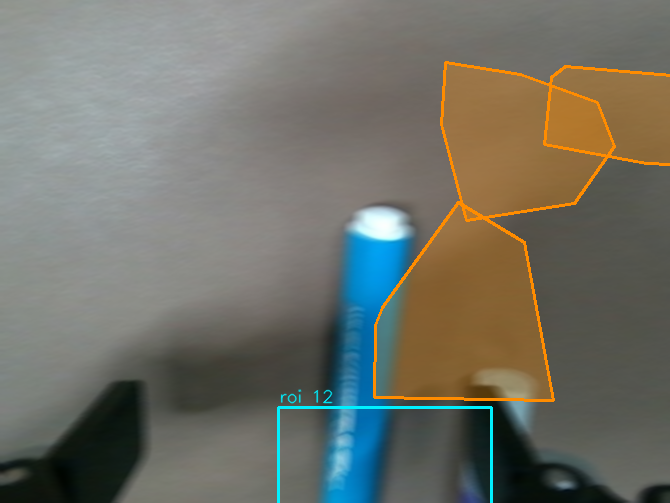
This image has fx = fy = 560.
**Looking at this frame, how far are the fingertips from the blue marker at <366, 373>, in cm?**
roughly 2.3 centimeters

